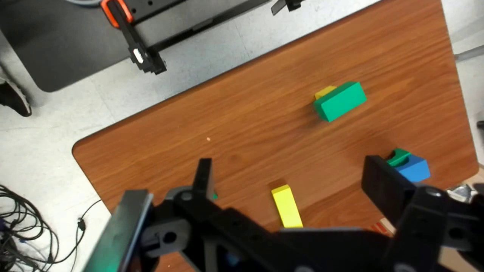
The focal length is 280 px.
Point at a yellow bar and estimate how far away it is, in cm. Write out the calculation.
Pixel: (281, 193)
Endpoints: (278, 211), (296, 205)
Size in the image = sqrt((296 - 278)^2 + (211 - 205)^2) = 19 px
Real size ≈ 3.0 cm
Depth = focal length * real size / size in the image = 280 * 3.0 / 19 = 44.2 cm
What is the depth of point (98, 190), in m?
0.417
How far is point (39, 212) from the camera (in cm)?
116.2
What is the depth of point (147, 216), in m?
0.102
